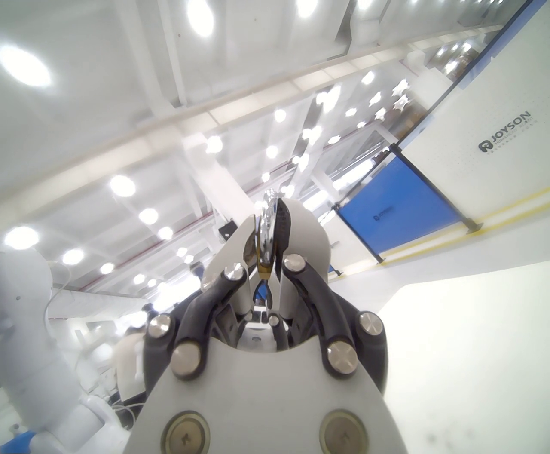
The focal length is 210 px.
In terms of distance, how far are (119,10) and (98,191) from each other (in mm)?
2108

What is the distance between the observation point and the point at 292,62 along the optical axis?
10.367ft

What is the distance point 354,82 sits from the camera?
11.789 ft

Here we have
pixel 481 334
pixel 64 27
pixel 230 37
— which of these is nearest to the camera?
pixel 481 334

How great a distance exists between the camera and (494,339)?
0.920 ft

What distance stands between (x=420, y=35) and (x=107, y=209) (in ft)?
22.065

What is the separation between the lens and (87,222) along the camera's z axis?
2.993 metres

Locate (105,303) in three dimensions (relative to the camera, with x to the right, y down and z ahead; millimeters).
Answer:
(-3914, 1988, 4588)

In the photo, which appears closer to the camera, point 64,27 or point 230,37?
point 64,27

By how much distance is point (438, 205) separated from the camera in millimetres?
2117

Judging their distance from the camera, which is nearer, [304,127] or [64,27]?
[64,27]

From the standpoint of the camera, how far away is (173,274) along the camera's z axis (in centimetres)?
607.8

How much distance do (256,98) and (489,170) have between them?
269.3cm

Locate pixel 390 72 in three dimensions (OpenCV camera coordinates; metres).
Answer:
(2.359, -2.933, 4.022)

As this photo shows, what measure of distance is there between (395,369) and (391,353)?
0.052 meters

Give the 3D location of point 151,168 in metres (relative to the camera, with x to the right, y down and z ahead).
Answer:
(-1.782, -0.720, 2.970)

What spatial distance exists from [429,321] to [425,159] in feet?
6.842

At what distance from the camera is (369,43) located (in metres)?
3.501

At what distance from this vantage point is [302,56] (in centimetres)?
314.8

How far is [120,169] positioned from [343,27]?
13.050 feet

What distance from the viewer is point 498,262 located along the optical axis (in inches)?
51.58

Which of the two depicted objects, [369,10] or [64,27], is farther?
[369,10]

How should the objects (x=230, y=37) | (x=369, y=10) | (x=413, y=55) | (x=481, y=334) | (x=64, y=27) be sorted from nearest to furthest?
(x=481, y=334)
(x=64, y=27)
(x=230, y=37)
(x=369, y=10)
(x=413, y=55)
